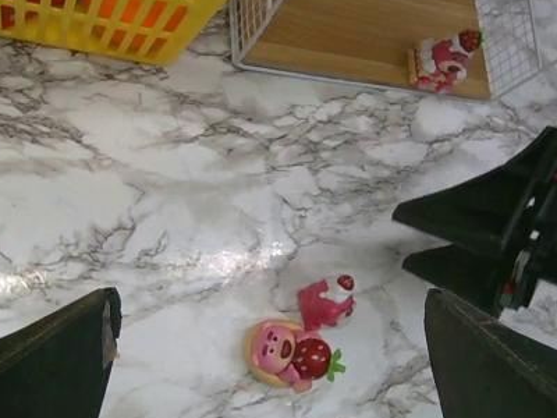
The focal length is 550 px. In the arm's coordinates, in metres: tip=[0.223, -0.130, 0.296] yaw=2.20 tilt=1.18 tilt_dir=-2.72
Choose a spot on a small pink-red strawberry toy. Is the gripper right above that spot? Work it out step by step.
Small pink-red strawberry toy: pixel (325, 303)
Going straight down, the gripper lands at: (116, 348)
Gap right in the image ≈ 0.146 m
Gap up in the image ≈ 0.035 m
Image right, in the arm's axes = (cos(yaw), sin(yaw)) = (cos(2.20), sin(2.20)) = (-0.589, 0.808)
Image up, in the arm's axes = (-sin(yaw), cos(yaw)) = (-0.808, -0.589)
Move = gap right · image right + gap up · image up = 0.146 · (-0.589, 0.808) + 0.035 · (-0.808, -0.589) = (-0.114, 0.097) m
New position = tip + move = (0.223, -0.130) + (-0.114, 0.097) = (0.109, -0.033) m
Length of the move = √((-0.114)² + 0.097²) = 0.150 m
Lined up (within 0.02 m)? 0.150 ≥ 0.02, so no
